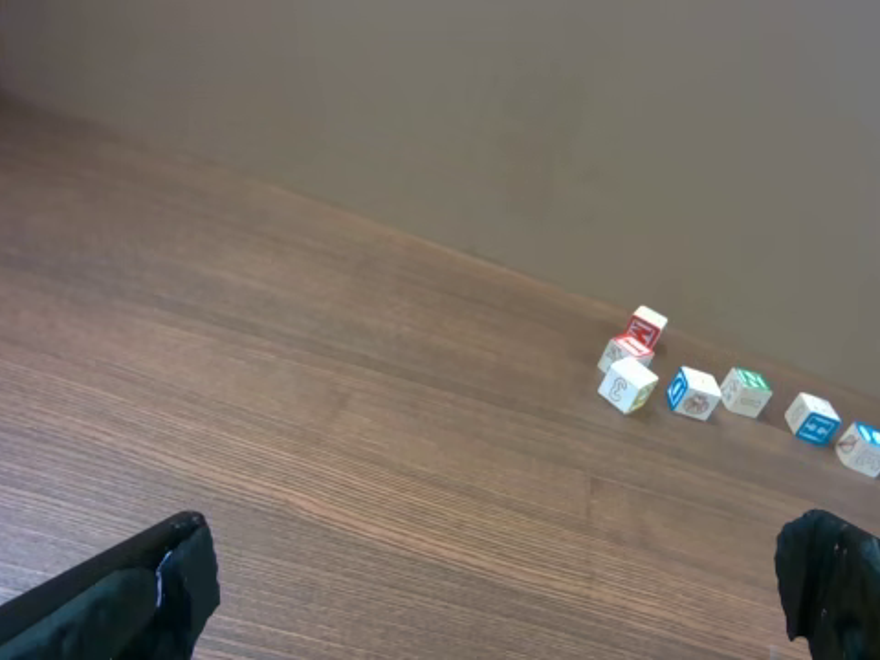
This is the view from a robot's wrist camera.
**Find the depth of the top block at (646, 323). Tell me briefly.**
The depth is 22.0 inches.

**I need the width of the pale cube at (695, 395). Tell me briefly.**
Approximately 1.5 inches.

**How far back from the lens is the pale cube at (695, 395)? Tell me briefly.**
It's 18.9 inches away.

